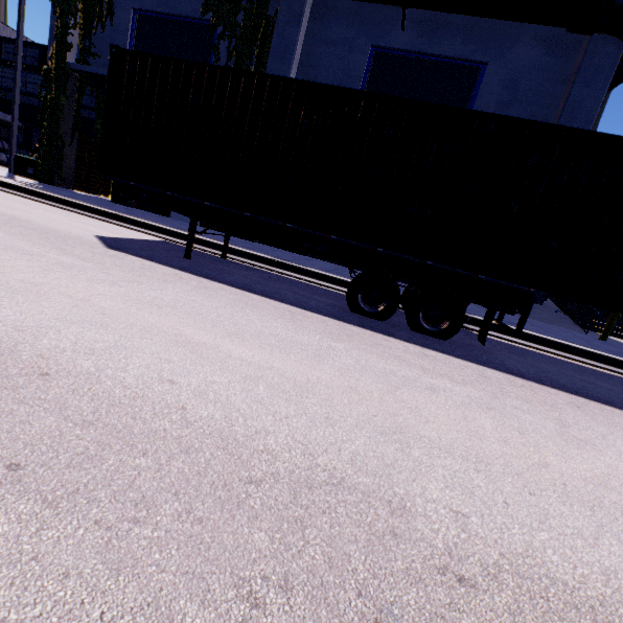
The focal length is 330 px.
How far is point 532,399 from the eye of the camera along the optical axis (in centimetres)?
384

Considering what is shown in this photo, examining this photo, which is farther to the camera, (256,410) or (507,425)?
(507,425)

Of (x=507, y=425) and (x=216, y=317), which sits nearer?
(x=507, y=425)

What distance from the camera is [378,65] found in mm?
12016

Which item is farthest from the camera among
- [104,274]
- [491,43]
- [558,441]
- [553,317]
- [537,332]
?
[553,317]

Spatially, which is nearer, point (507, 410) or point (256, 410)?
point (256, 410)

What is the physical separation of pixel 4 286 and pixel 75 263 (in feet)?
4.75

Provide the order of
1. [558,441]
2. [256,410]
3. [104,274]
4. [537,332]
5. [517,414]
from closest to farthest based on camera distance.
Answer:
[256,410] → [558,441] → [517,414] → [104,274] → [537,332]

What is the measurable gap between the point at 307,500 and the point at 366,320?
4.35 metres

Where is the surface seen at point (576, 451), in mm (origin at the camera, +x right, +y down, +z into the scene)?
(2175, 1150, 2796)

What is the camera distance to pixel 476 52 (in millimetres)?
11234

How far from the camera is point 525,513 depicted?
5.98 feet

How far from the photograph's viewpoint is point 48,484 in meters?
1.22

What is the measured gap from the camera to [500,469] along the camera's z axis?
2.19 meters

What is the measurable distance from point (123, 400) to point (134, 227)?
8934 millimetres

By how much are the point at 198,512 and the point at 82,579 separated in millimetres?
393

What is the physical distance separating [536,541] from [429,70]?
14164 mm

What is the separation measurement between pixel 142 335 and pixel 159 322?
377 millimetres

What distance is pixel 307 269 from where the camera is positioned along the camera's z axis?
28.5 ft

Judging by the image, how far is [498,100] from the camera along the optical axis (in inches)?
445

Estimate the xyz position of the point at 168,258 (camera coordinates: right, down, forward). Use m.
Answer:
(-2.76, -1.01, 6.39)

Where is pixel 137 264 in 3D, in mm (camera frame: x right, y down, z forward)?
(-2711, -718, 5145)

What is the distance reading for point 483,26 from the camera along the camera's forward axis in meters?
11.1
